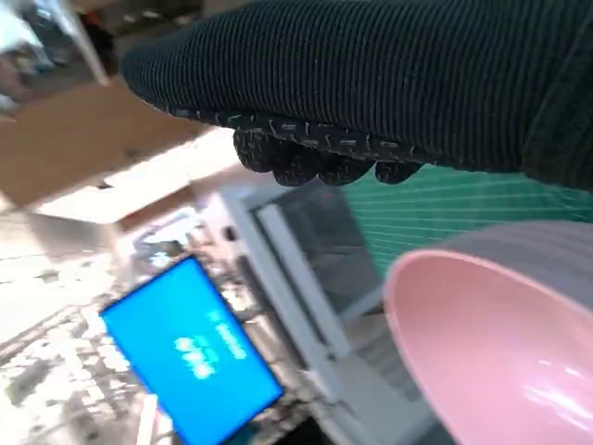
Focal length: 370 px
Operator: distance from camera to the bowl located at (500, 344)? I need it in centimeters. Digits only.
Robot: 21.6
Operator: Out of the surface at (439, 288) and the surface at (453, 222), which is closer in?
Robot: surface at (439, 288)
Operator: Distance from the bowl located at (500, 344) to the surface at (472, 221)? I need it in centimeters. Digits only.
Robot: 11.5
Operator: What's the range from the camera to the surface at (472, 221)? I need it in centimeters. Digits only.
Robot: 30.3
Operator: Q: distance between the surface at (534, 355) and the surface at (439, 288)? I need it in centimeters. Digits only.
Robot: 6.1
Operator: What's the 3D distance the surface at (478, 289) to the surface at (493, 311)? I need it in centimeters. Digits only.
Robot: 1.7
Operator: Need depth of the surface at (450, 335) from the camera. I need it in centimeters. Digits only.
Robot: 22.6
